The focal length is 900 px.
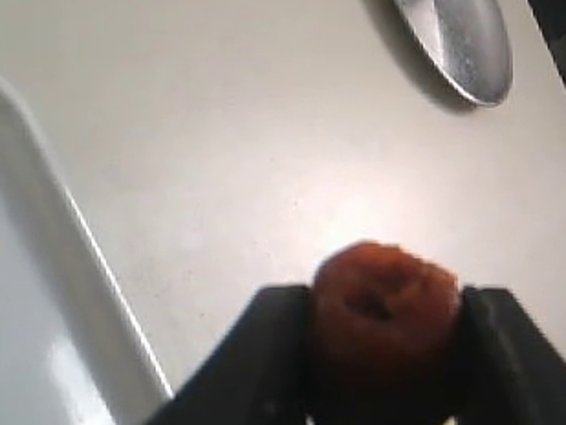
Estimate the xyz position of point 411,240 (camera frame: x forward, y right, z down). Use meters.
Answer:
(0.537, 0.076, 0.017)

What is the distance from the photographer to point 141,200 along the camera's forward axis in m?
0.379

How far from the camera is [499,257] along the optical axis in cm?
62.2

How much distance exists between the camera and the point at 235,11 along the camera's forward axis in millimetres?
469

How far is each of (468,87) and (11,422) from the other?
0.445m

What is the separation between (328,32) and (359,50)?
3.2cm

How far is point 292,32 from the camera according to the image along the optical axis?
0.505 m

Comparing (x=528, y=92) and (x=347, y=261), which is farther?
(x=528, y=92)

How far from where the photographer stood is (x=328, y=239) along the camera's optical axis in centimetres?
47.2

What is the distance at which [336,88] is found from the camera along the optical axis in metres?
0.522

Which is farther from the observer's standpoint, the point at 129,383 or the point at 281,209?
the point at 281,209

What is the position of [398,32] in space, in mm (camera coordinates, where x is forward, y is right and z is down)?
(609, 79, -124)

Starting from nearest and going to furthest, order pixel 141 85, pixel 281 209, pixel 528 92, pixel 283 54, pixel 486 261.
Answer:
pixel 141 85, pixel 281 209, pixel 283 54, pixel 486 261, pixel 528 92

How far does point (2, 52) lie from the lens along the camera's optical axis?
1.140 ft

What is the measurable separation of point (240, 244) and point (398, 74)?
222 mm

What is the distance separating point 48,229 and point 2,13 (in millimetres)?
87

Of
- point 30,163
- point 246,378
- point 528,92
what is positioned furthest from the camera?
point 528,92

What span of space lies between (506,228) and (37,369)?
408mm

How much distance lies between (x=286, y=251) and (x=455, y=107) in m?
0.254

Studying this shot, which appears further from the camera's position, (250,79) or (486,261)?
(486,261)

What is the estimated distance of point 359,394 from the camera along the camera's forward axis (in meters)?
0.113

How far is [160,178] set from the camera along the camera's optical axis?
1.283 ft

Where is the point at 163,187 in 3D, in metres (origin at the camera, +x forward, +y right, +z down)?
(0.391, -0.050, -0.011)
